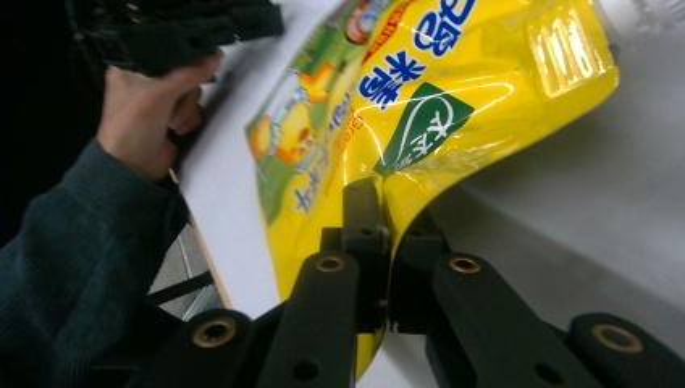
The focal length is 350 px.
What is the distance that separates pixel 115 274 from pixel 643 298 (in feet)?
1.072

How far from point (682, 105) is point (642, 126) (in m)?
0.010

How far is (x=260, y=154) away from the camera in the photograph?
0.222m

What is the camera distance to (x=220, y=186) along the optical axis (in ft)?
0.837

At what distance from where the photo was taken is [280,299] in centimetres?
16.6

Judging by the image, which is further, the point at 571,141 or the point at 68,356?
the point at 68,356

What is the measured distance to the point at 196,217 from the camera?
0.262 meters

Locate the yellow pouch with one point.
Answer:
[487,89]

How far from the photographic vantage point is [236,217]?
224mm

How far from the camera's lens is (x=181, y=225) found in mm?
331

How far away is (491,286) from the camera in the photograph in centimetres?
6.4

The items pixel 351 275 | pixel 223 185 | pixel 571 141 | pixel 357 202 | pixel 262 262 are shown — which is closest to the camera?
pixel 351 275

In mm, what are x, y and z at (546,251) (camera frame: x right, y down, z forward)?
(65, 18, 110)

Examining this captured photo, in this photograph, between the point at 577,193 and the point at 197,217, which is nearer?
the point at 577,193

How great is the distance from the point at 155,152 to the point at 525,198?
28.1 cm

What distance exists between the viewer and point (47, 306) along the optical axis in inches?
10.97

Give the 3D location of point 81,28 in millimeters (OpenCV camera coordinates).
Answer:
(-180, -114, 241)

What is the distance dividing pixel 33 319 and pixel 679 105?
40.9 centimetres
